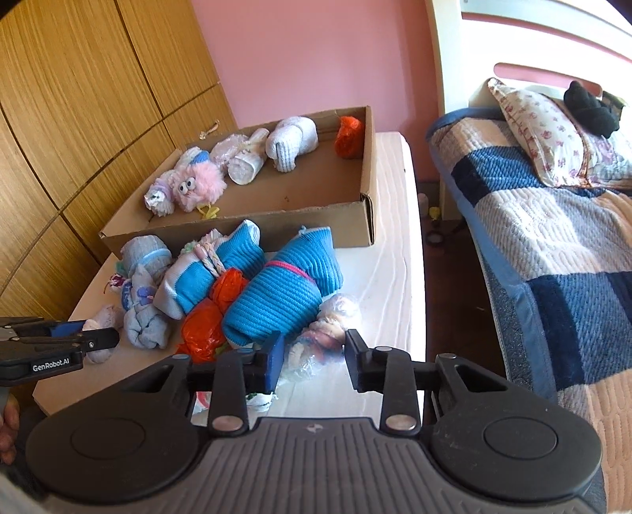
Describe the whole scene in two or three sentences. A black gripper reaches toward a light-coloured table holding a pile of bundled fabric items and an open cardboard box with a few more inside. To the right is a bed with a checked blue, white and beige cover and a patterned pillow. Behind the table are a pink wall and wood-grain panels.
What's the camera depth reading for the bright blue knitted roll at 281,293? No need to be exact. 170 millimeters, roughly.
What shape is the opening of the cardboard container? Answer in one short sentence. It is rectangular.
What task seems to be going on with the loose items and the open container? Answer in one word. Sorting
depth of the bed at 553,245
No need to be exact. About 344 millimeters.
